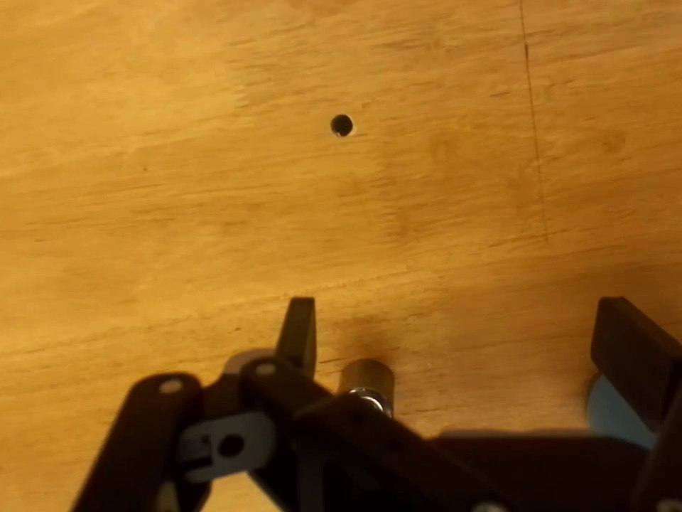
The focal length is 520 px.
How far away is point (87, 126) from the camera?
0.772ft

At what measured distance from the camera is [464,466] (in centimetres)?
7.6

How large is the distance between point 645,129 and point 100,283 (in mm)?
251

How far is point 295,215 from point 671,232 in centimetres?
16.1

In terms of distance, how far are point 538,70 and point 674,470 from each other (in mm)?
171

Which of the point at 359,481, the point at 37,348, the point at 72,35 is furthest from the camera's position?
the point at 37,348

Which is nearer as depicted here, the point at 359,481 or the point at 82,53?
the point at 359,481

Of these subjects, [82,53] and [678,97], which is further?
[82,53]

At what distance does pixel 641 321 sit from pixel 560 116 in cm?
10.4

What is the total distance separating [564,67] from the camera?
20.3 centimetres

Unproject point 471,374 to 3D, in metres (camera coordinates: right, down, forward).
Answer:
(0.061, 0.056, 0.242)

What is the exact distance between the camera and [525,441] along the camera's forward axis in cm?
9.3

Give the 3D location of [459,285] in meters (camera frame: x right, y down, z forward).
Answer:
(0.053, 0.013, 0.232)

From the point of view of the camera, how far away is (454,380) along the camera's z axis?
0.800 feet

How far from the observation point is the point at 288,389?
107mm

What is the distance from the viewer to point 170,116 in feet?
0.752

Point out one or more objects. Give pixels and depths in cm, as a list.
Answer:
- cup (616, 417): 22.5 cm

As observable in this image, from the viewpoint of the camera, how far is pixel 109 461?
0.087 m
